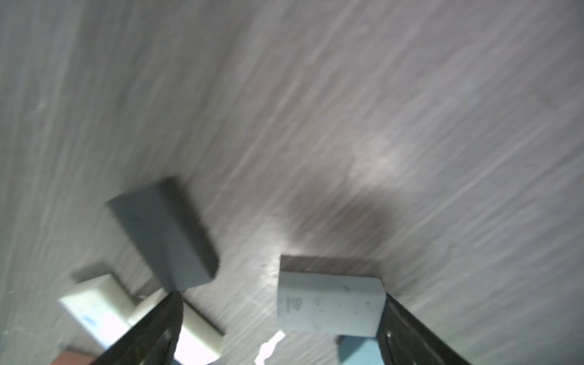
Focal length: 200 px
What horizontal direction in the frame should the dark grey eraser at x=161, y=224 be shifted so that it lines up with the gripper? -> Right.
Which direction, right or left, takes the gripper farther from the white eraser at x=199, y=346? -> Right.
